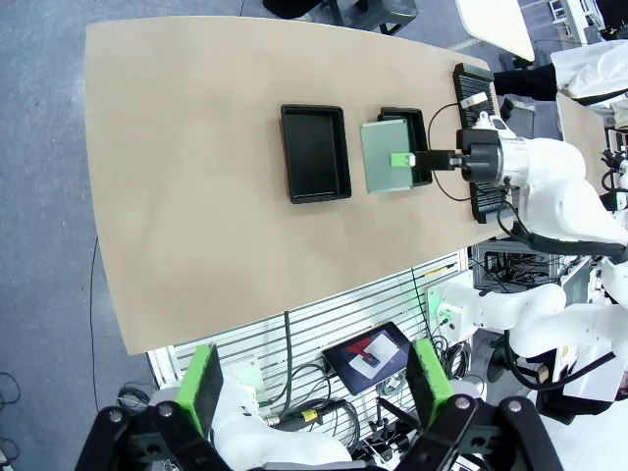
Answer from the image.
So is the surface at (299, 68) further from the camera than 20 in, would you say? Yes.
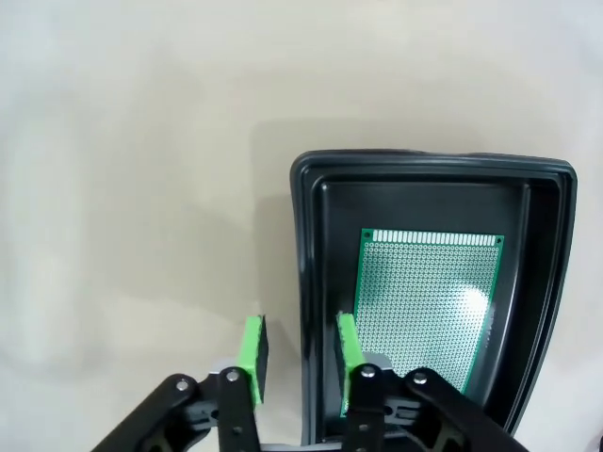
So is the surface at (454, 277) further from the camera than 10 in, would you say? No.
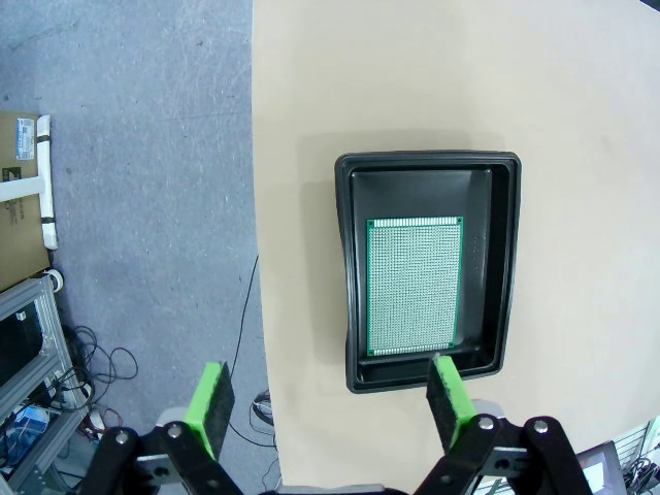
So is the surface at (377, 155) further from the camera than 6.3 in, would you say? Yes.
